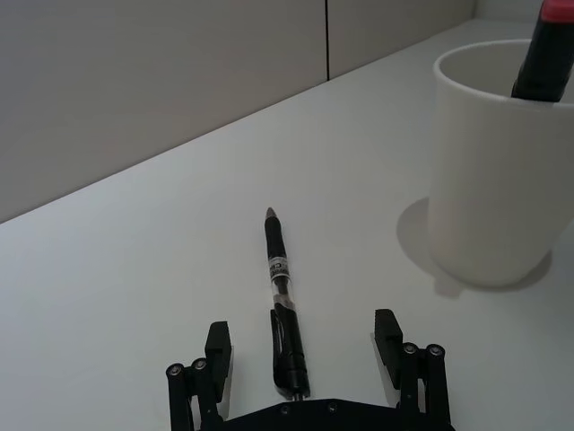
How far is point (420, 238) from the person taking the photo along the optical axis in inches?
9.64

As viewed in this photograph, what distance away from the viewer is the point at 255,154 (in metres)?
0.353

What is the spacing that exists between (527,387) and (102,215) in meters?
0.311

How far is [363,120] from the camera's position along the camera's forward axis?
39.1cm

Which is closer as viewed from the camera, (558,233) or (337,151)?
(558,233)

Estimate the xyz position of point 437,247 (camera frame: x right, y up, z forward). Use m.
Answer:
(0.091, -0.023, 0.216)

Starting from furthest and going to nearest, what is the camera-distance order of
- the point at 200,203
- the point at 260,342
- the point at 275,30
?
1. the point at 275,30
2. the point at 200,203
3. the point at 260,342

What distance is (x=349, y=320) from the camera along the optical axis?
202 millimetres

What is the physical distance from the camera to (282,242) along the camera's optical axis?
24.3cm

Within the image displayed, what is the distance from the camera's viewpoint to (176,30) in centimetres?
32.9

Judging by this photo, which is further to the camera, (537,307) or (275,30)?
(275,30)

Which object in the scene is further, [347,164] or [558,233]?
[347,164]

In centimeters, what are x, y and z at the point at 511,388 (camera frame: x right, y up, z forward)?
(10.5, -8.4, 16.4)

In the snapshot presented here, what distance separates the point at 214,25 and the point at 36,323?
30.0cm

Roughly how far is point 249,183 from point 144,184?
0.100m

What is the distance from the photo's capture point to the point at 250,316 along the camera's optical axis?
0.211 metres

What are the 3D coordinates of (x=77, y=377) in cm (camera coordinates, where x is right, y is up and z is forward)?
(-11.5, -9.1, 19.0)

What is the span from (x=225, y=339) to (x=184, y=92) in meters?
0.277

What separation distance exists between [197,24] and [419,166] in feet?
0.818

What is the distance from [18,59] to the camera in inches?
10.31

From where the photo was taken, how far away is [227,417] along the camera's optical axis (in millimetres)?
170

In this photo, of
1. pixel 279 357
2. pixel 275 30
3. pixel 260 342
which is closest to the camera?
pixel 279 357

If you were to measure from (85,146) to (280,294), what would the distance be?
238 mm
